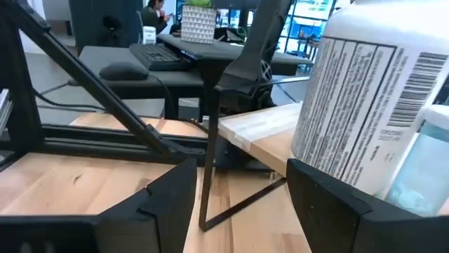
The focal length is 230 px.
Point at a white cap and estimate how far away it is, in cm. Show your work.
Pixel: (437, 111)
Endpoints: (436, 105), (436, 126)
Size in the image = 126 − 105 = 21 px
Physical size ≈ 1.1 cm
Depth = focal length × physical size ÷ size in the image = 230 × 1.1 ÷ 21 = 12.0 cm
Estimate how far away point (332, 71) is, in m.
0.133
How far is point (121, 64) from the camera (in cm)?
58.9
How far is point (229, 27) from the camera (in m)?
1.126
